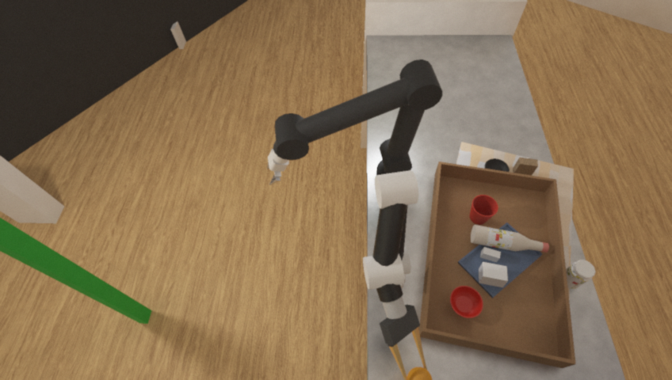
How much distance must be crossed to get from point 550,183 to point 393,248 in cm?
75.2

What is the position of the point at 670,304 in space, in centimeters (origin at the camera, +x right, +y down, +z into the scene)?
(177.4, 60.7, 201.0)

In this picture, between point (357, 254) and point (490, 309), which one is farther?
point (357, 254)

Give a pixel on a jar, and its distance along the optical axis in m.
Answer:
(579, 273), 1.105 m

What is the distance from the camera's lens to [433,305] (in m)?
1.16

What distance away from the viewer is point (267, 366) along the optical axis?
1911 mm

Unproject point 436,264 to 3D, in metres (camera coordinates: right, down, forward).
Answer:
(0.326, 0.241, 1.234)

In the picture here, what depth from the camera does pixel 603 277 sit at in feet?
6.89

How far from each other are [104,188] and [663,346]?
10.987 feet

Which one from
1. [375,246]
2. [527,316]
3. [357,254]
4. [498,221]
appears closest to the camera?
[375,246]

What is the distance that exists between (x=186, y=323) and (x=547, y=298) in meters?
1.74

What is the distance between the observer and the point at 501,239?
1204 millimetres

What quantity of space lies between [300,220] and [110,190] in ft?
4.28

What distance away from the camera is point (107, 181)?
256.1 cm

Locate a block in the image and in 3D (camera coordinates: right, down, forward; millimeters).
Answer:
(493, 275), at (478, 259, 1153)

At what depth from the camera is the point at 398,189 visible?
86.5cm

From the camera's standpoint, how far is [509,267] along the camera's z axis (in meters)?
1.22

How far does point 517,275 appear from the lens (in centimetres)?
119.5

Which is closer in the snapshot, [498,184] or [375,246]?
[375,246]

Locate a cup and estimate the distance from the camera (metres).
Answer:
[483, 208], 1.314 metres

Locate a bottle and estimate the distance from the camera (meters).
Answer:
(505, 240), 1.202 meters
